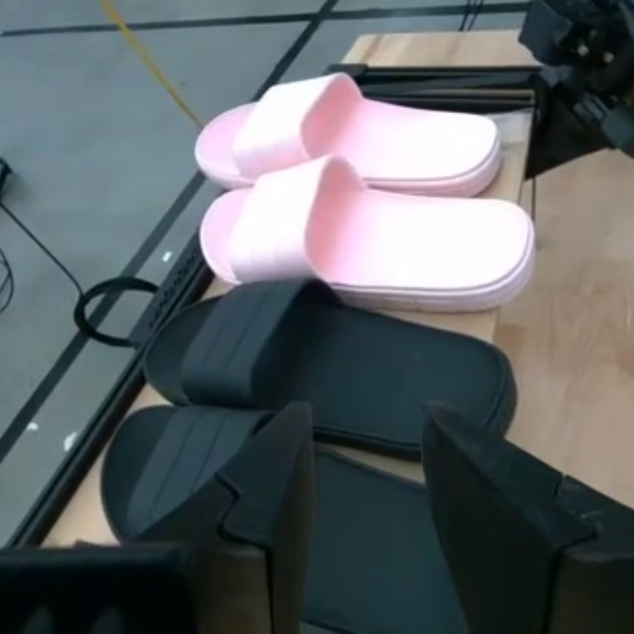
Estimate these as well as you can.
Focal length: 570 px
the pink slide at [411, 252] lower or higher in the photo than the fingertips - higher
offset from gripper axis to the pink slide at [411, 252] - right 2.1 in / down 1.2 in
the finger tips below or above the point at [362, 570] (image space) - above
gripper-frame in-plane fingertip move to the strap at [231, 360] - left 2.2 in / down 3.0 in
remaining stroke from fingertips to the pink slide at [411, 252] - 10.8 in
